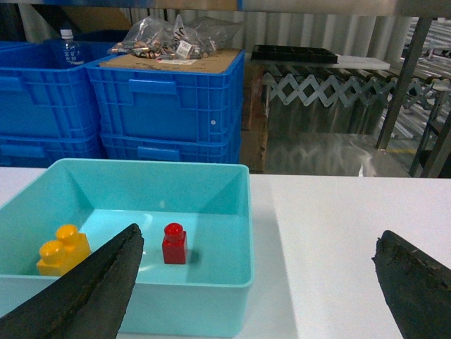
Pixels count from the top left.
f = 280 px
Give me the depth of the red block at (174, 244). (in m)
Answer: Roughly 0.386 m.
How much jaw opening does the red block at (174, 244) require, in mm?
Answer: 32 mm, roughly.
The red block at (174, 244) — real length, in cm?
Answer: close to 6.0 cm
